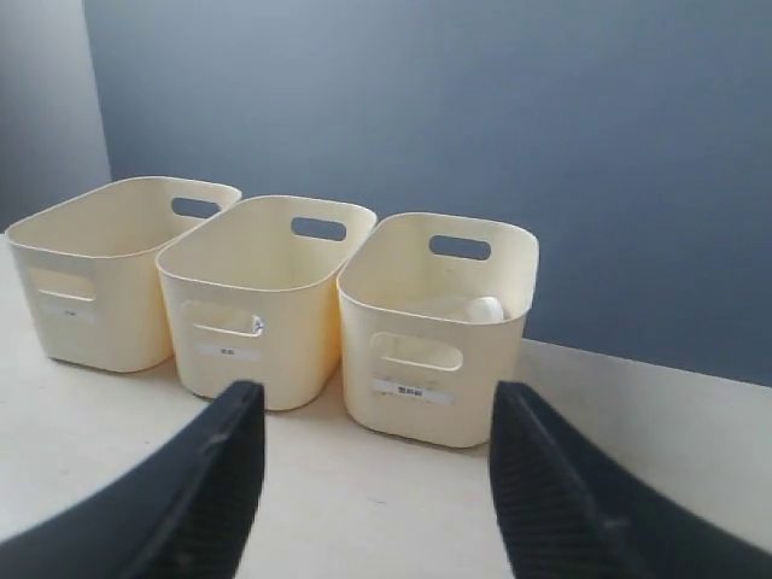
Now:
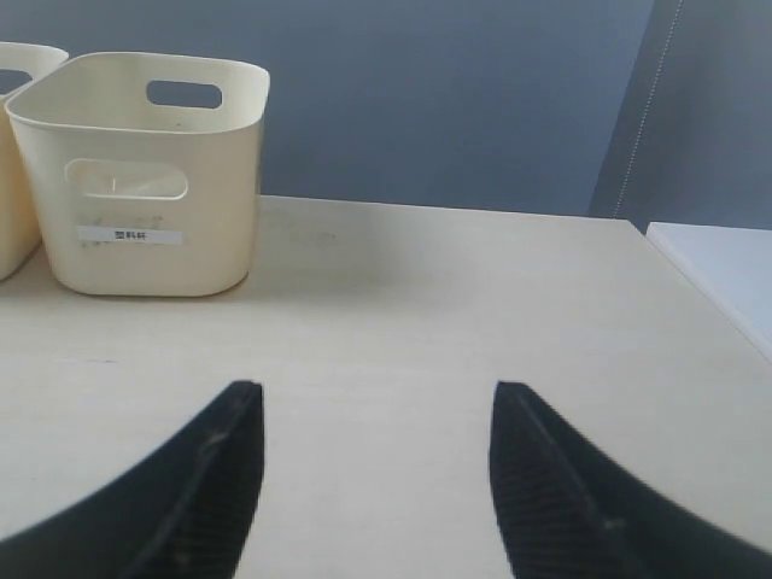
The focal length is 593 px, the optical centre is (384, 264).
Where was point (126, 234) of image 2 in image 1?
[406, 390]
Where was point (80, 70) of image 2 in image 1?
[385, 234]
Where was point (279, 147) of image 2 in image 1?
hidden
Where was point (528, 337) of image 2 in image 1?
out of view
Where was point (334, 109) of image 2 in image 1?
[590, 243]
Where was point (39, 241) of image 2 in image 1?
[336, 368]
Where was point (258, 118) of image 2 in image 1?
[528, 308]
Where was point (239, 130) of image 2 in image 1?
[511, 321]
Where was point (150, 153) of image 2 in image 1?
[437, 336]
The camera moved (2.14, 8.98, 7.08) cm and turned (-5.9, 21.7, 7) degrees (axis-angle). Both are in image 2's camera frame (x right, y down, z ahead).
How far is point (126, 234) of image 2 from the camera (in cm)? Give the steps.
In image 1: (406, 390)
Lens distortion: small
Without the rotation = (406, 390) rotated by (5.9, -21.7, -7) degrees = (188, 342)
Parallax in y = 342 - 234 = 108 px
Pixels from centre = 342 - 264 = 78 px
Depth = (focal length · move down - pixels from centre · move ahead) / parallax = (593 · 8.98 - 78 · 7.08) / 108 = (5325.14 - 552.24) / 108 = 4772.9 / 108 = 44.2 cm
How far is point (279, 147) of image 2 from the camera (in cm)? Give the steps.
In image 1: hidden, so can't triangulate
Estimated depth ≈ 95.9 cm
